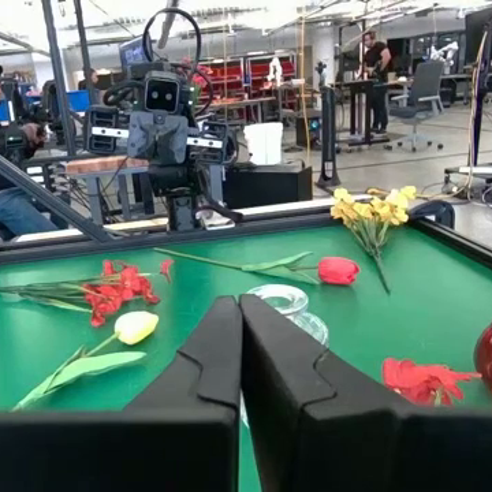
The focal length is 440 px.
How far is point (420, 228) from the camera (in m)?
0.696
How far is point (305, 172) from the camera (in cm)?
296.8
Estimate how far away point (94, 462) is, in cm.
3.3
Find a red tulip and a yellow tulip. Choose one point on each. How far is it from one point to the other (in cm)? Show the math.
Red tulip: at (338, 268), depth ≈ 54.6 cm
Yellow tulip: at (137, 323), depth ≈ 47.6 cm
Difference in the image plane ≈ 24.8 cm
Depth difference = 54.6 − 47.6 = 7.0 cm
Distance = √(difference in the image plane² + depth difference²) = √(24.8² + 7.0²) = 25.8 cm
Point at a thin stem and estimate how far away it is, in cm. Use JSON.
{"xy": [222, 264], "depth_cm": 65.5}
